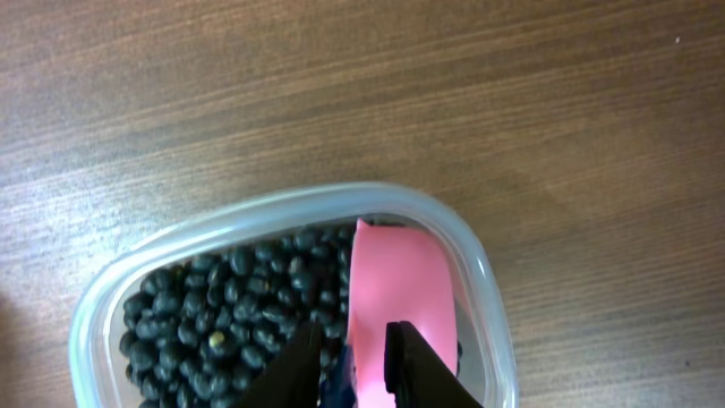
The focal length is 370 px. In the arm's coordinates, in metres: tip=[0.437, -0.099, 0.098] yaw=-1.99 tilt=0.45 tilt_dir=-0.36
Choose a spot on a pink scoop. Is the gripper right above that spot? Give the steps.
Pink scoop: at (401, 290)
Going straight down, the gripper lands at: (361, 306)
Offset right in the image: about 0.014 m
Offset up in the image: about 0.005 m
Image right, in the arm's axes = (cos(yaw), sin(yaw)) = (cos(-1.99), sin(-1.99)) = (-0.407, -0.913)
Image up, in the arm's axes = (-sin(yaw), cos(yaw)) = (0.913, -0.407)
Move = offset right * image right + offset up * image up = 0.014 * (-0.407, -0.913) + 0.005 * (0.913, -0.407) = (-0.001, -0.015) m
New position = tip + move = (0.437, -0.099) + (-0.001, -0.015) = (0.436, -0.114) m
Length of the move = sqrt((-0.001)^2 + (-0.015)^2) = 0.015 m
Lined up (within 0.02 m)? 0.015 < 0.02, so yes
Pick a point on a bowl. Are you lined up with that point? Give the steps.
Bowl: at (273, 214)
Going straight down, the gripper lands at: (361, 306)
Offset right in the image: about -0.033 m
Offset up in the image: about 0.031 m
Image right, in the arm's axes = (cos(yaw), sin(yaw)) = (cos(-1.99), sin(-1.99)) = (-0.407, -0.913)
Image up, in the arm's axes = (-sin(yaw), cos(yaw)) = (0.913, -0.407)
Move = offset right * image right + offset up * image up = -0.033 * (-0.407, -0.913) + 0.031 * (0.913, -0.407) = (0.042, 0.018) m
New position = tip + move = (0.437, -0.099) + (0.042, 0.018) = (0.479, -0.081) m
Length of the move = sqrt(0.042^2 + 0.018^2) = 0.046 m
Lined up (within 0.02 m)? 0.046 >= 0.02, so no
